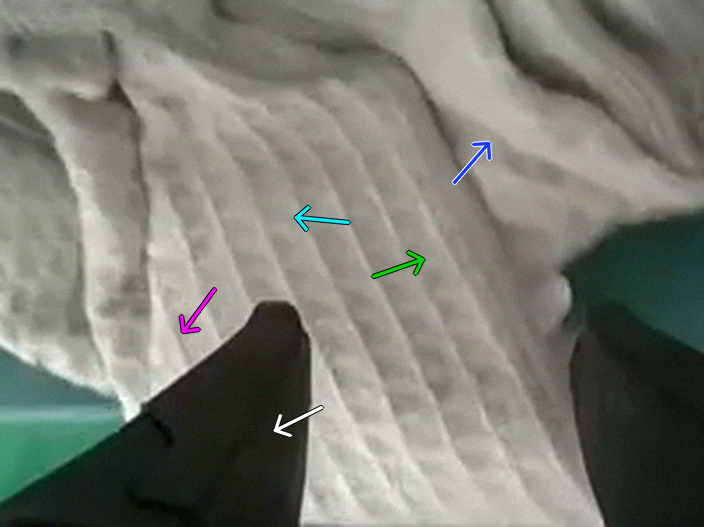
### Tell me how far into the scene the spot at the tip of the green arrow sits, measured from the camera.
15.0cm

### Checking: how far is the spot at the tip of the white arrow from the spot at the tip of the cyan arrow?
7.5cm

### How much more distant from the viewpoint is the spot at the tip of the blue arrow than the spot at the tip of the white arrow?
7.0cm

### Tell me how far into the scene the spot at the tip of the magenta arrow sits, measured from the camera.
15.9cm

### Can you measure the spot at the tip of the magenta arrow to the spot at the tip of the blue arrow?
6.5cm

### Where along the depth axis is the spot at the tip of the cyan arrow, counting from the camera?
15.1cm

